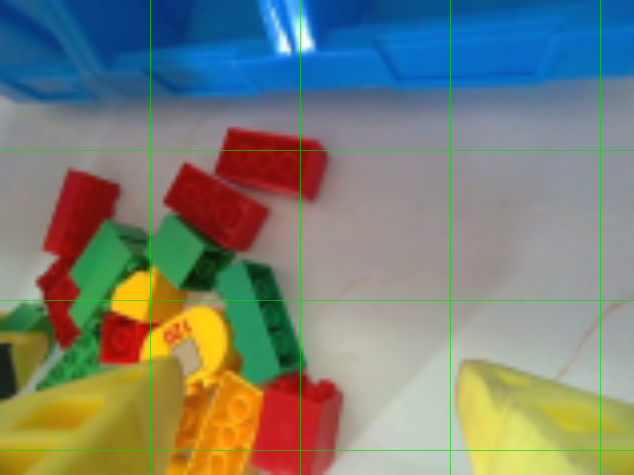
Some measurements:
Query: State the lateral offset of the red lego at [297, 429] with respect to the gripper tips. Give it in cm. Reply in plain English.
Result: With respect to the gripper tips, the lateral displacement of the red lego at [297, 429] is 1.0 cm left.
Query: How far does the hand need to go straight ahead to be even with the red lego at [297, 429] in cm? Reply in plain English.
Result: In the pointing direction, the distance still to close between the jaws and the red lego at [297, 429] is 5.3 cm.
